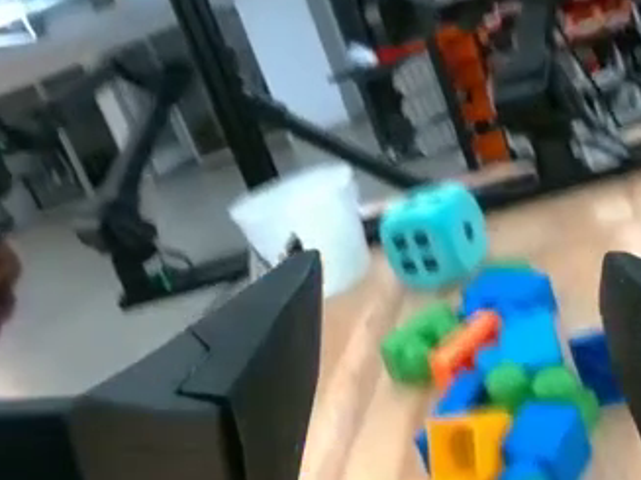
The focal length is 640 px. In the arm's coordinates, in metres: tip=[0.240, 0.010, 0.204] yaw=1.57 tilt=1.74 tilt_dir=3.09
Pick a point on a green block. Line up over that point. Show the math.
Green block: at (506, 383)
Where the gripper would land: below the image
Gap right in the image ≈ -0.006 m
Gap up in the image ≈ 0.250 m
Image right, in the arm's axes = (cos(yaw), sin(yaw)) = (cos(1.57), sin(1.57)) = (0.001, 1.000)
Image up, in the arm's axes = (-sin(yaw), cos(yaw)) = (-1.000, 0.001)
Move = gap right × image right + gap up × image up = -0.006 × (0.001, 1.000) + 0.250 × (-1.000, 0.001) = (-0.250, -0.006) m
Target = tip + move = (0.240, 0.010) + (-0.250, -0.006) = (-0.010, 0.004) m
Length of the move = √((-0.250)² + (-0.006)²) = 0.250 m
Already lined up (within 0.02 m)? 0.250 ≥ 0.02, so no
